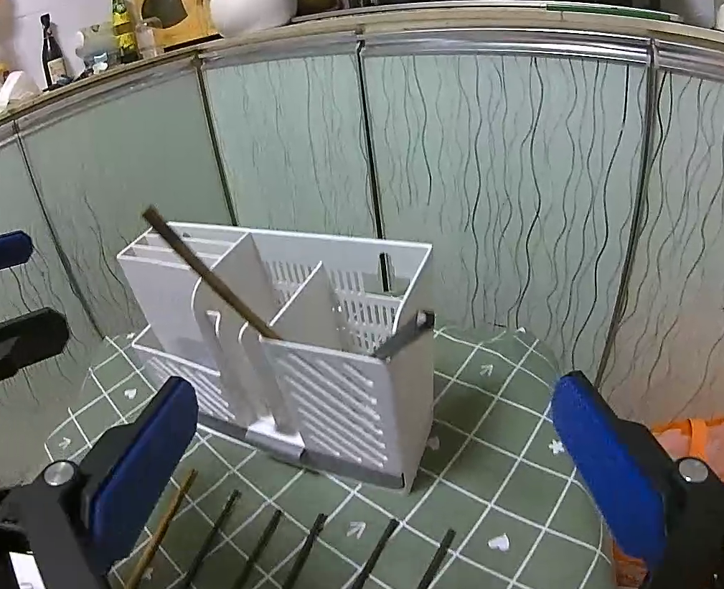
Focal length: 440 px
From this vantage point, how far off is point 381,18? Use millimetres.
578 mm
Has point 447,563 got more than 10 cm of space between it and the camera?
yep
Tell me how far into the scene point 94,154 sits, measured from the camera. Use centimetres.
73.0 cm
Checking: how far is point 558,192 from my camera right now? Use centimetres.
56.9 cm
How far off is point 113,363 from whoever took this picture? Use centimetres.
47.3 cm
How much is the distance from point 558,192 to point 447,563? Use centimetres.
49.8 cm
